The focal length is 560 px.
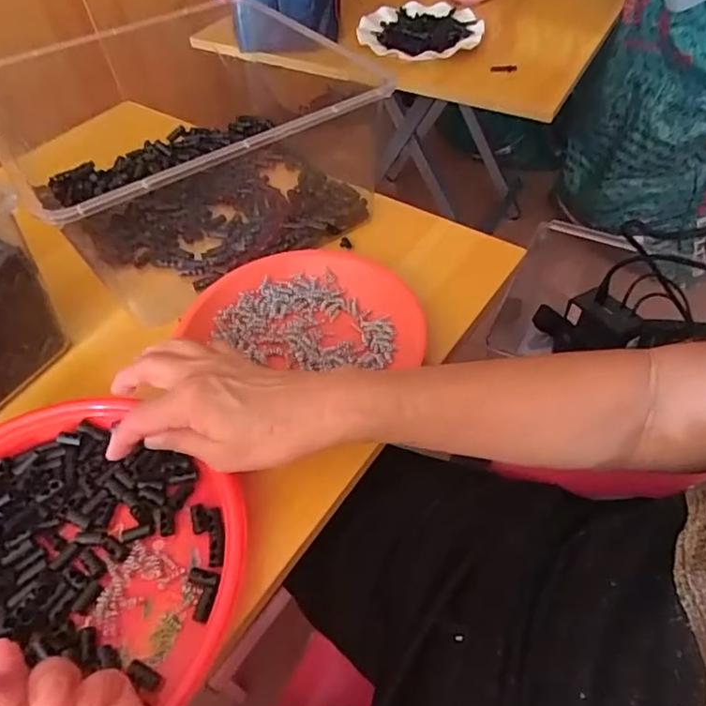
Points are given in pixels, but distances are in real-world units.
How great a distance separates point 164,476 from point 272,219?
0.278 metres

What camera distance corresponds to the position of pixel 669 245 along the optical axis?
1.012 meters

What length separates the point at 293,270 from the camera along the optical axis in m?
0.506

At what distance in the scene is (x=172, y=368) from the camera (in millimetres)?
367

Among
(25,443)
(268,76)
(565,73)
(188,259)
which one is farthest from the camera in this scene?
(565,73)

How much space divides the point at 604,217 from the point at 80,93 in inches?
37.30

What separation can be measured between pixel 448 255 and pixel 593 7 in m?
0.720

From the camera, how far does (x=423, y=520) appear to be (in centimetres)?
44.6

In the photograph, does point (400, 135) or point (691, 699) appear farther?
point (400, 135)

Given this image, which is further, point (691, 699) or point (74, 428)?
point (74, 428)

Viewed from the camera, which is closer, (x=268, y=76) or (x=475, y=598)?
(x=475, y=598)

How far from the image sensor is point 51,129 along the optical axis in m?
0.962

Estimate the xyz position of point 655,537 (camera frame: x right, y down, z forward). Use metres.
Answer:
(0.155, 0.094, 0.282)

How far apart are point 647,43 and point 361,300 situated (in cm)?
72.6

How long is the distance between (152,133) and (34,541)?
55.2 centimetres

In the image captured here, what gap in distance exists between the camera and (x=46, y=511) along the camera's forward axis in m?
0.388

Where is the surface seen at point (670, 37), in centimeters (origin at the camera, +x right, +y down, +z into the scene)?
(44.0, -43.7, 72.5)

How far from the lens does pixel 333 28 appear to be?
2.830 ft

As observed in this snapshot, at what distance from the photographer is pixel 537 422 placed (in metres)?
0.341

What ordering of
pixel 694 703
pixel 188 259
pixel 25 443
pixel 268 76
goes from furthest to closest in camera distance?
pixel 268 76 > pixel 188 259 > pixel 25 443 > pixel 694 703

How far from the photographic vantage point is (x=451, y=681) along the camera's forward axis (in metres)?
0.312

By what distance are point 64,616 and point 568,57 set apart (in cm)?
108.7

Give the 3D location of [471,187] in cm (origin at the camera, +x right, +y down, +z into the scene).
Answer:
(31.7, -44.3, 145.4)
